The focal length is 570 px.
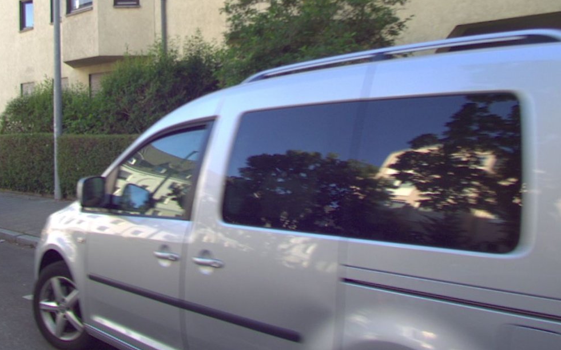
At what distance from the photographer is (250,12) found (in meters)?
8.83

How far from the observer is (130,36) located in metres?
13.6

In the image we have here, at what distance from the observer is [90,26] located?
44.9ft

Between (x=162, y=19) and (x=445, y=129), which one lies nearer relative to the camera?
(x=445, y=129)

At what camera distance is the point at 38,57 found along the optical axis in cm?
1687

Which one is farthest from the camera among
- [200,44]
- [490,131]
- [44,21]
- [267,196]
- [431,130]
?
[44,21]

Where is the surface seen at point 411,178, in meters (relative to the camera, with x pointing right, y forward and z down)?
(0.46, 2.18, 0.01)

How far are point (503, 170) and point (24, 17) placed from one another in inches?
736

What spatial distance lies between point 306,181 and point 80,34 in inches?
514

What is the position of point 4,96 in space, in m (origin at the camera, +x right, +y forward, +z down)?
(-9.46, 18.28, -2.60)

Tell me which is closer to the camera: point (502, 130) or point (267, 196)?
point (502, 130)

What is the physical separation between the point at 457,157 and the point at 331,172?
29.8 inches

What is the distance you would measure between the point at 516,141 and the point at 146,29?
42.2 feet

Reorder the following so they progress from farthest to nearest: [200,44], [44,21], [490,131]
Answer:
[44,21] > [200,44] > [490,131]

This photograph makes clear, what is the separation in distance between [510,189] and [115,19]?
13079 millimetres

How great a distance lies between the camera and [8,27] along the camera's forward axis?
17930mm

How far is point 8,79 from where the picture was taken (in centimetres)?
1808

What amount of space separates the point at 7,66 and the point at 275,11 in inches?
511

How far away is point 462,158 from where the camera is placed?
2011 millimetres

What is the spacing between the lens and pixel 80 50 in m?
13.9

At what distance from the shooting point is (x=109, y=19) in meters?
13.5

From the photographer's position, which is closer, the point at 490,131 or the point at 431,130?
the point at 490,131

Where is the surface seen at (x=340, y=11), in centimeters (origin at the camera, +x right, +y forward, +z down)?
(80, 804, -221)
